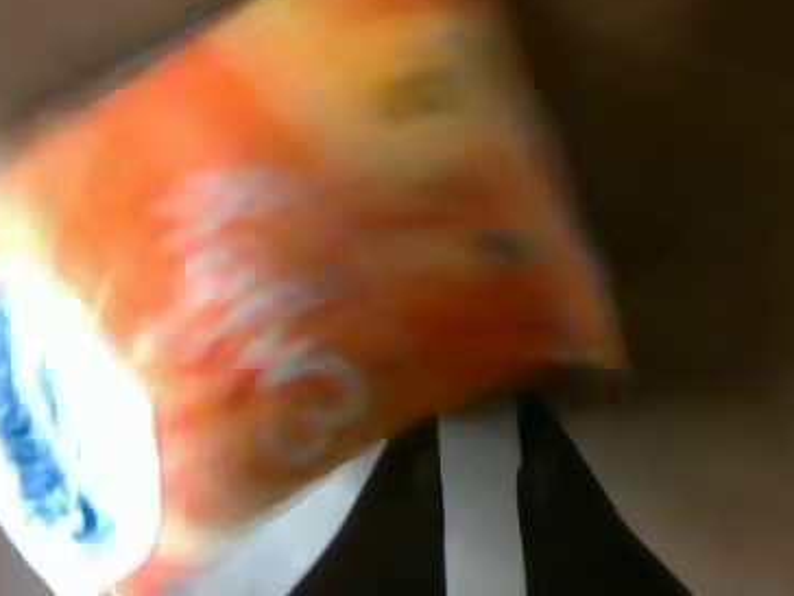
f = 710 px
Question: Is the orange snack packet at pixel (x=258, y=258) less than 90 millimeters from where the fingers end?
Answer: Yes

